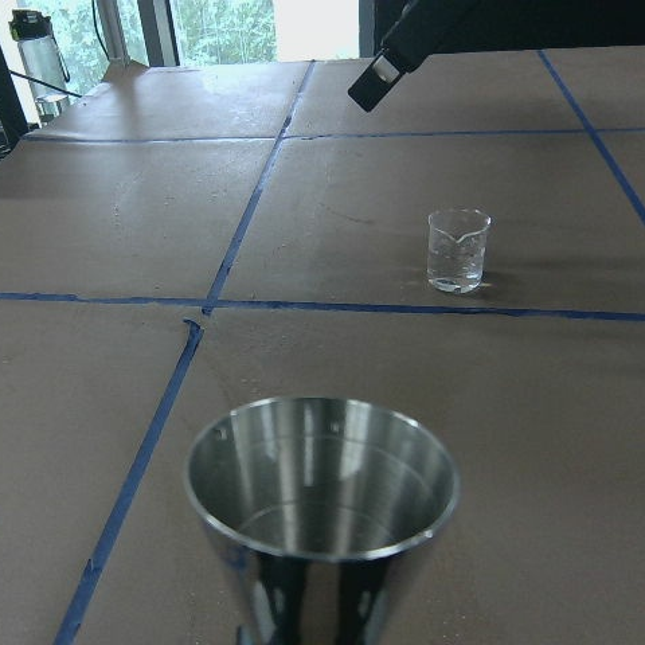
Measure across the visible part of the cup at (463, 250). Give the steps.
True size ≈ 4.4 cm
Edges: (429, 249), (484, 251)
Apparent size = √((484 − 429)² + (251 − 249)²) = 55 px
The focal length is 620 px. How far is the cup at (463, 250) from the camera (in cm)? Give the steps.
Distance from the camera = focal length × true size ÷ apparent size = 620 × 4.4 ÷ 55 = 49.6 cm
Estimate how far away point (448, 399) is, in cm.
43.5
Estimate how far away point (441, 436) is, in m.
0.409
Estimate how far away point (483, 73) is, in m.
1.010
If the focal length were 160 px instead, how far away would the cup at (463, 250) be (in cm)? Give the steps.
Distance from the camera = focal length × true size ÷ apparent size = 160 × 4.4 ÷ 55 = 12.8 cm
